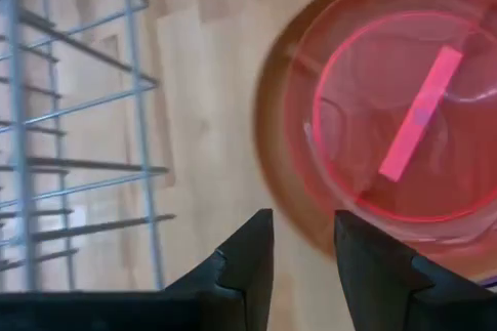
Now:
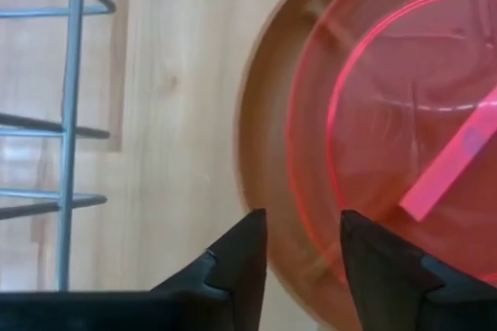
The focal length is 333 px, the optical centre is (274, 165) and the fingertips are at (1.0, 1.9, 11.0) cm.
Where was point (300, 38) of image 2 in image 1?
[284, 71]
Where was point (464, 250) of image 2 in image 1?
[431, 194]
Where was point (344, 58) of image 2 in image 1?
[317, 79]
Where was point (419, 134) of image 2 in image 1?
[380, 120]
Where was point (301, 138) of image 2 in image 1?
[297, 139]
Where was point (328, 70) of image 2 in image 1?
[307, 90]
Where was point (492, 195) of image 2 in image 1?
[442, 151]
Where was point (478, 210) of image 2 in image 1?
[434, 164]
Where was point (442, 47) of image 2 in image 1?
[383, 56]
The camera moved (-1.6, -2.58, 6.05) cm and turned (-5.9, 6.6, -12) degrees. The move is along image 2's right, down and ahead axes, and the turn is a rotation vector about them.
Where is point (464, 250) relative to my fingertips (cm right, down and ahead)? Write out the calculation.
Match in image 1: (431, 194)
Lens distortion: small
With the camera's turn undone = (431, 194) rotated by (5.9, -6.6, 12) degrees = (380, 186)
Shift in x = 380 - 464 = -84 px
Pixels from centre = 380 - 274 = 106 px
Depth = (focal length * move right - pixels from centre * move ahead) / shift = (333 * (-1.6) - 106 * 6.05) / (-84) = (-532.8 - 641.3) / (-84) = -1174.1 / (-84) = 14.0 cm
Right of the camera = (x - centre x) * depth / focal length = (464 - 274) * 14.0 / 333 = 8.0 cm
Down from the camera = (y - centre y) * depth / focal length = (250 - 165) * 14.0 / 333 = 3.6 cm
Offset = (right, down, depth) - fingertips = (8.0, 3.6, 14.0) - (1.0, 1.9, 11.0) = (7.0, 1.7, 3.0) cm
Would closing now pinch that exact spot? no
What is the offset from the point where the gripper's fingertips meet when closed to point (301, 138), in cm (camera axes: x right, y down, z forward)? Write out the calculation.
Match in image 1: (297, 139)
Lens distortion: small
With the camera's turn undone = (297, 139) rotated by (5.9, -6.6, 12) degrees = (267, 106)
Shift in x = 267 - 301 = -34 px
Pixels from centre = 267 - 274 = -7 px
Depth = (focal length * move right - pixels from centre * move ahead) / shift = (333 * (-1.6) - (-7) * 6.05) / (-34) = (-532.8 - (-42.35)) / (-34) = -490.45 / (-34) = 14.4 cm
Right of the camera = (x - centre x) * depth / focal length = (301 - 274) * 14.4 / 333 = 1.2 cm
Down from the camera = (y - centre y) * depth / focal length = (138 - 165) * 14.4 / 333 = -1.2 cm
Offset = (right, down, depth) - fingertips = (1.2, -1.2, 14.4) - (1.0, 1.9, 11.0) = (0.2, -3.1, 3.4) cm
Would closing now pinch that exact spot? no
